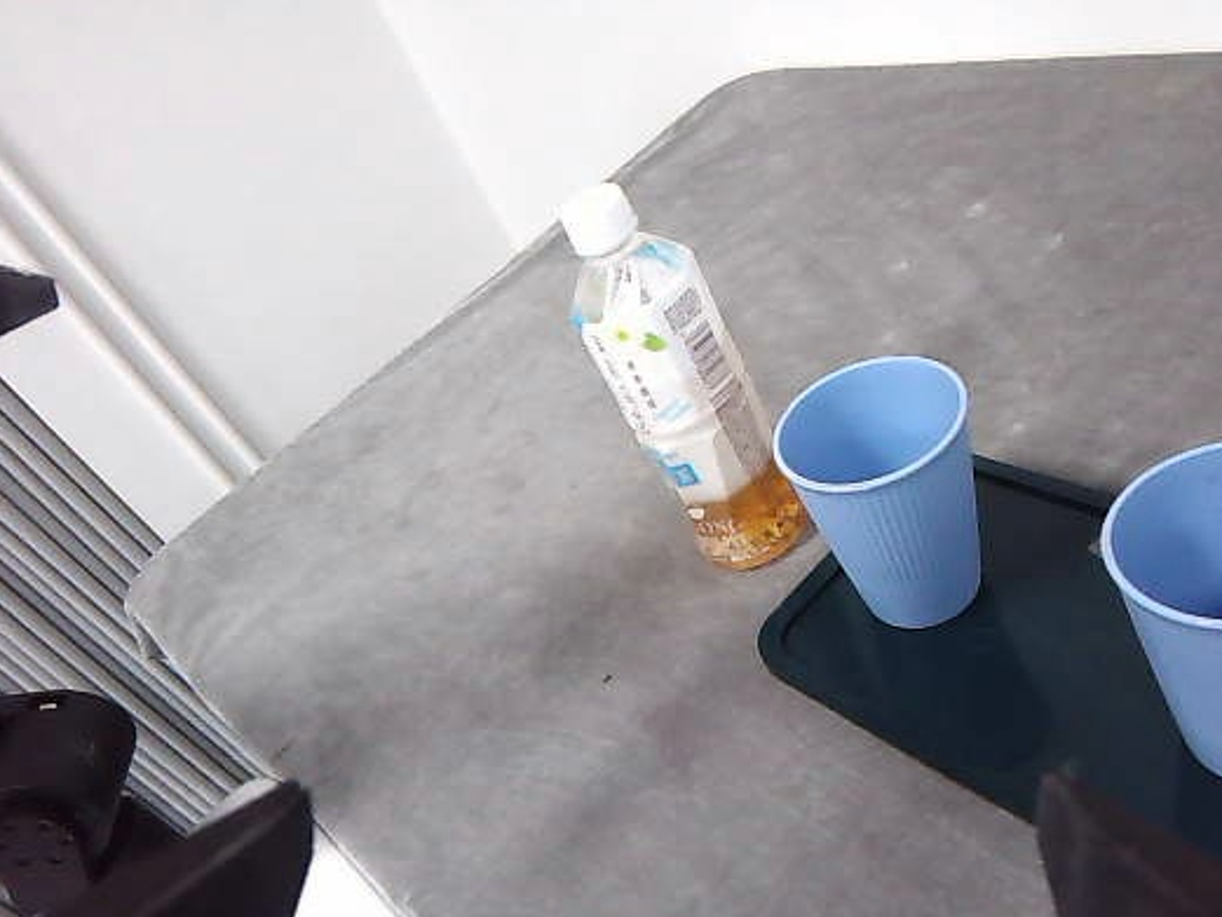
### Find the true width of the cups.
~0.075 meters

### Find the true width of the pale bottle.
~0.063 meters

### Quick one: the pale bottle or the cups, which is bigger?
the pale bottle

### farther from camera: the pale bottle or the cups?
the pale bottle

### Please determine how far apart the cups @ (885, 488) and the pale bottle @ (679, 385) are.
~0.123 meters

